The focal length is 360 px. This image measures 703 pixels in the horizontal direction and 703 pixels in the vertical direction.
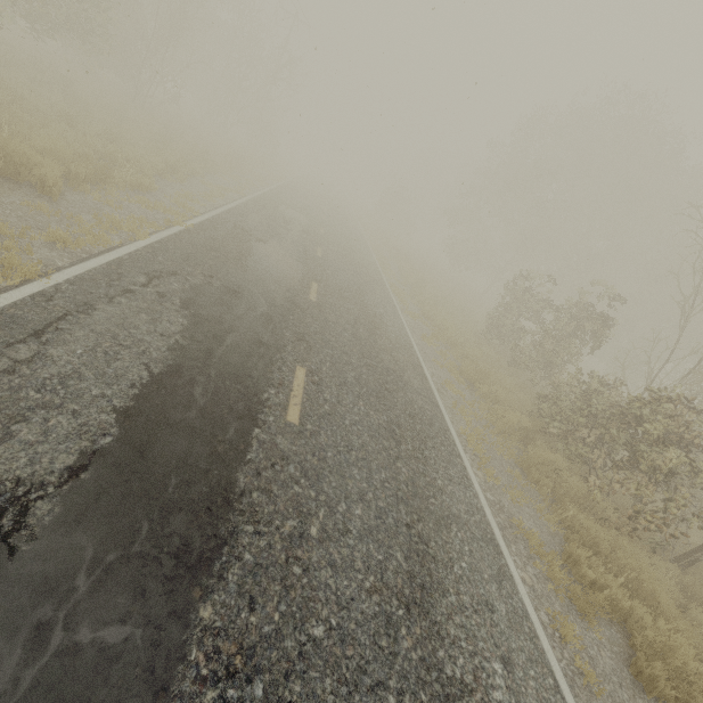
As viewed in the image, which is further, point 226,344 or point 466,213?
point 466,213

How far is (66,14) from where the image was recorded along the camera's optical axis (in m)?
13.9

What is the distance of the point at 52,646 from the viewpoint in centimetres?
216

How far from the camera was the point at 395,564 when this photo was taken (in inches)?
157

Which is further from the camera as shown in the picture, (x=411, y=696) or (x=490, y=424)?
(x=490, y=424)

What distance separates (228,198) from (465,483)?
1371 cm

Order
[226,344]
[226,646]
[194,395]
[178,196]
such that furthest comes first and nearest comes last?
[178,196] → [226,344] → [194,395] → [226,646]

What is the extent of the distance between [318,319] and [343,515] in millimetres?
5133

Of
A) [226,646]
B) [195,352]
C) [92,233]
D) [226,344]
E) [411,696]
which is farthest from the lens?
[92,233]

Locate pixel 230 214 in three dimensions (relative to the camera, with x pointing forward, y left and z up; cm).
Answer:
(1228, 409, 463)

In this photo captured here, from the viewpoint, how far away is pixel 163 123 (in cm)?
1803

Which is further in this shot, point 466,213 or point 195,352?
point 466,213

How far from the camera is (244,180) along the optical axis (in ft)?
66.7

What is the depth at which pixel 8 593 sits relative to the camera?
2246 millimetres

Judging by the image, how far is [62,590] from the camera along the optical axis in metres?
2.38

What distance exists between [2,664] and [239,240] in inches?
383

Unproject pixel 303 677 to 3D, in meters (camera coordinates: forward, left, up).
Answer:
(2.69, 0.35, -2.38)

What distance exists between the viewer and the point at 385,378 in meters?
7.92

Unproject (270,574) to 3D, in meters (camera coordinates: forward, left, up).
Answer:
(3.15, 0.69, -1.92)

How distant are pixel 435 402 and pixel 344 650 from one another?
6.03 metres

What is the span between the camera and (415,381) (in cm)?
887

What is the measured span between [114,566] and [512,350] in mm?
15831
